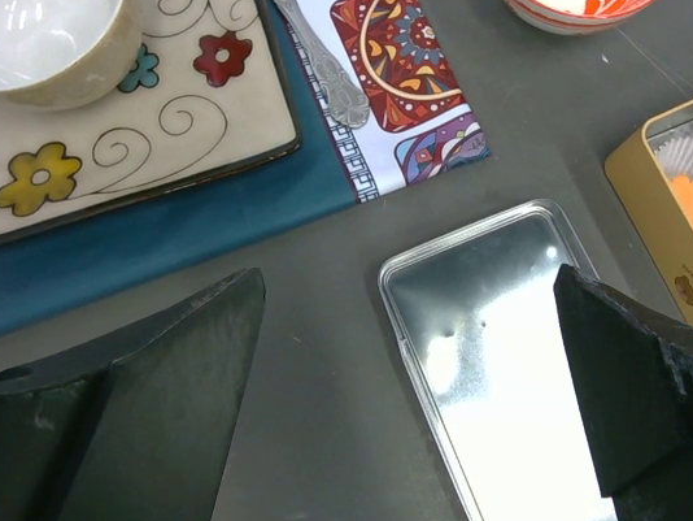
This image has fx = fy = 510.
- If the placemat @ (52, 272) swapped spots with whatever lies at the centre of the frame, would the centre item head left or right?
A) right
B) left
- B) left
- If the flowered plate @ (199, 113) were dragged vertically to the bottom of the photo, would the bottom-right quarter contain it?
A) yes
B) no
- B) no
